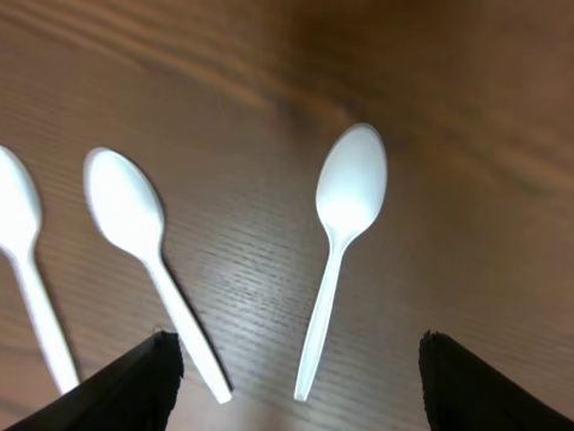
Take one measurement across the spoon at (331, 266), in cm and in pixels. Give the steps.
Actual span ≈ 17.4 cm
Edges: (298, 400), (367, 125)
Span in the image = sqrt((367 - 298)^2 + (400 - 125)^2) = 284 px
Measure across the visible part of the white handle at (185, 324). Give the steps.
Actual span ≈ 10.1 cm
Edges: (153, 262), (226, 401)
Span in the image = sqrt((226 - 153)^2 + (401 - 262)^2) = 157 px
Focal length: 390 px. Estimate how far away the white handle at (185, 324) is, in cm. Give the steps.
Distance = focal length * actual span / span in the image = 390 * 10.1 / 157 = 25.1 cm
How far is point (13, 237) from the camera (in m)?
0.234
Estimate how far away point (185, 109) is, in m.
0.217
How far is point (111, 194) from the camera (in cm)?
22.4
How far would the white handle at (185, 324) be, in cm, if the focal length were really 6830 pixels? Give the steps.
Distance = focal length * actual span / span in the image = 6830 * 10.1 / 157 = 439.4 cm
